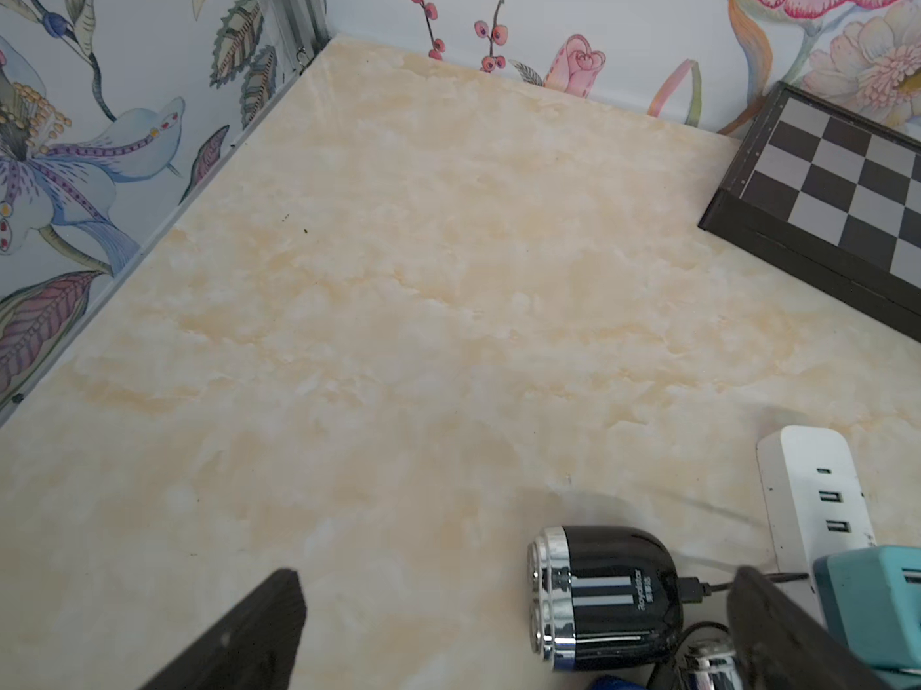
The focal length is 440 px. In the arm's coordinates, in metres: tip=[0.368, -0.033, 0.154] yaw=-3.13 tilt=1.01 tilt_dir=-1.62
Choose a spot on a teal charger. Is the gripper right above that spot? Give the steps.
Teal charger: at (884, 590)
Where the gripper would land: (489, 612)
Error right in the picture ≈ 0.154 m
Error up in the picture ≈ 0.004 m
Picture right, in the arm's axes = (cos(yaw), sin(yaw)) = (cos(-3.13), sin(-3.13)) = (-1.000, -0.012)
Picture up, in the arm's axes = (-sin(yaw), cos(yaw)) = (0.012, -1.000)
Move = error right × picture right + error up × picture up = 0.154 × (-1.000, -0.012) + 0.004 × (0.012, -1.000) = (-0.154, -0.006) m
Goal = tip + move = (0.368, -0.033) + (-0.154, -0.006) = (0.214, -0.039) m
Length of the move = √((-0.154)² + (-0.006)²) = 0.154 m
Lined up (within 0.02 m)? 0.154 ≥ 0.02, so no
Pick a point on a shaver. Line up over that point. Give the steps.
Shaver: at (609, 618)
Where the gripper would land: (489, 612)
Error right in the picture ≈ 0.051 m
Error up in the picture ≈ -0.004 m
Picture right, in the arm's axes = (cos(yaw), sin(yaw)) = (cos(-3.13), sin(-3.13)) = (-1.000, -0.012)
Picture up, in the arm's axes = (-sin(yaw), cos(yaw)) = (0.012, -1.000)
Move = error right × picture right + error up × picture up = 0.051 × (-1.000, -0.012) + (-0.004) × (0.012, -1.000) = (-0.051, 0.003) m
Goal = tip + move = (0.368, -0.033) + (-0.051, 0.003) = (0.317, -0.030) m
Length of the move = √((-0.051)² + 0.003²) = 0.051 m
Lined up to begin with (within 0.02 m)? 0.051 ≥ 0.02, so no
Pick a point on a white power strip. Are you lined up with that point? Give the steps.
White power strip: at (818, 514)
Where the gripper would land: (489, 612)
Error right in the picture ≈ 0.168 m
Error up in the picture ≈ 0.040 m
Picture right, in the arm's axes = (cos(yaw), sin(yaw)) = (cos(-3.13), sin(-3.13)) = (-1.000, -0.012)
Picture up, in the arm's axes = (-sin(yaw), cos(yaw)) = (0.012, -1.000)
Move = error right × picture right + error up × picture up = 0.168 × (-1.000, -0.012) + 0.040 × (0.012, -1.000) = (-0.168, -0.042) m
Goal = tip + move = (0.368, -0.033) + (-0.168, -0.042) = (0.200, -0.075) m
Length of the move = √((-0.168)² + (-0.042)²) = 0.173 m
Lined up (within 0.02 m)? 0.173 ≥ 0.02, so no
